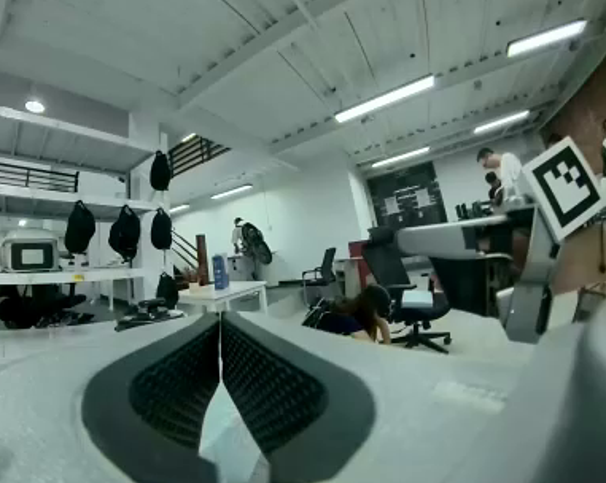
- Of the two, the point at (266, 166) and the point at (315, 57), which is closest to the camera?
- the point at (315, 57)
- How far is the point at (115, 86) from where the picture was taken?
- approximately 1.47 metres
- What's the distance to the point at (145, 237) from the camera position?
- approximately 1.64 metres
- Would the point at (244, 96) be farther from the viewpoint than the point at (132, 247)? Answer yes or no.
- yes
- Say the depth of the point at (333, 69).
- approximately 2.40 metres
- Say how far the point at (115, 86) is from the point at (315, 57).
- approximately 2.10 metres
